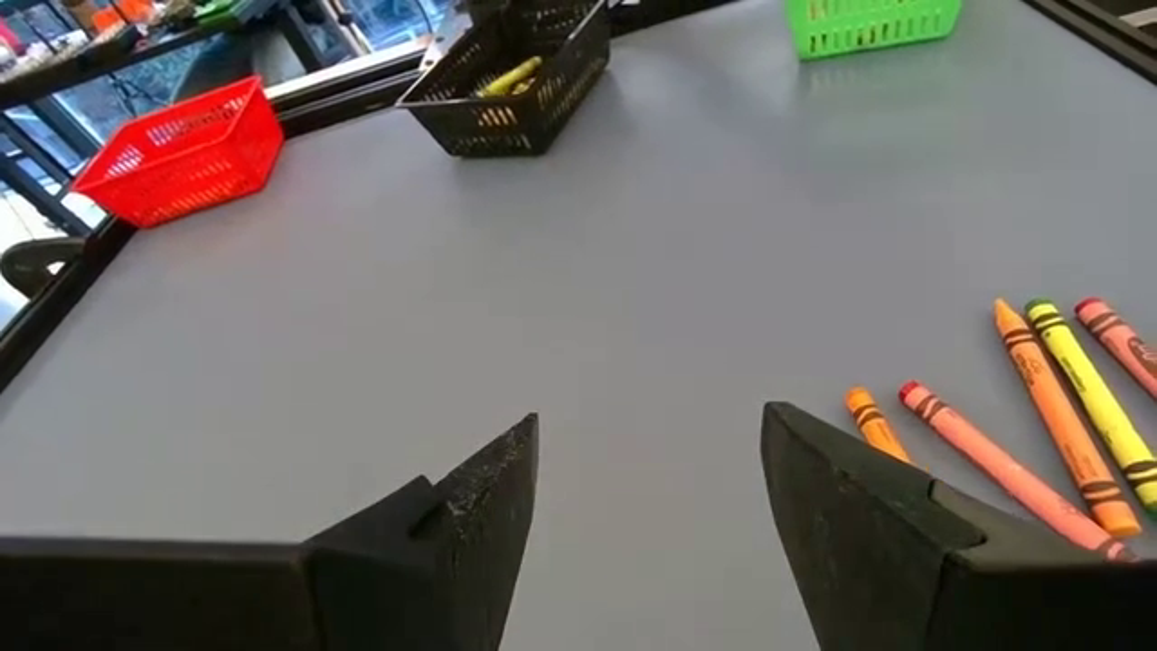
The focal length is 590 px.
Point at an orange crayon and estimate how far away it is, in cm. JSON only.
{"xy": [1091, 472], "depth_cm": 17.2}
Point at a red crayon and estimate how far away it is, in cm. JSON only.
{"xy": [1118, 337], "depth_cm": 19.8}
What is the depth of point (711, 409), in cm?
23.4
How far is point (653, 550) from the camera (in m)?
0.203
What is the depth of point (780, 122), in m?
0.356
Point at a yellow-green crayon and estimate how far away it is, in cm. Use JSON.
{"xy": [1114, 427], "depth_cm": 17.9}
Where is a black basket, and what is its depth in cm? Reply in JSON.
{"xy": [512, 125], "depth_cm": 39.0}
